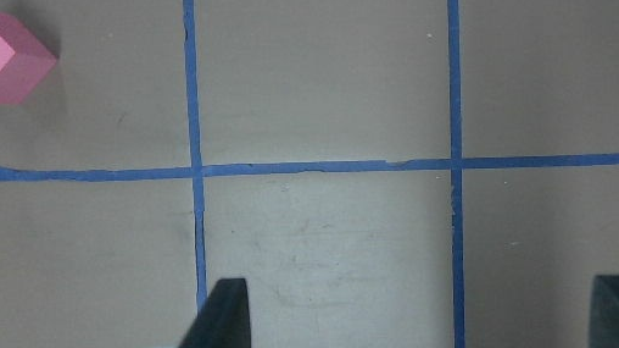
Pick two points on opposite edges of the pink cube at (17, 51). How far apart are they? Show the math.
True size: about 7.4 cm
Endpoints: (17, 21), (17, 103)
Size in pixels = 103 - 21 = 82 px
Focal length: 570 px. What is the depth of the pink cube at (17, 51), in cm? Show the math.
Depth = focal length * true size / size in pixels = 570 * 7.4 / 82 = 51.4 cm
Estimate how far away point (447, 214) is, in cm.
51.5
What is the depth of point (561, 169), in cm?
50.7
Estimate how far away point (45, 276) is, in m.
0.541
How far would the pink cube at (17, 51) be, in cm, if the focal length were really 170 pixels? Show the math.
Depth = focal length * true size / size in pixels = 170 * 7.4 / 82 = 15.3 cm
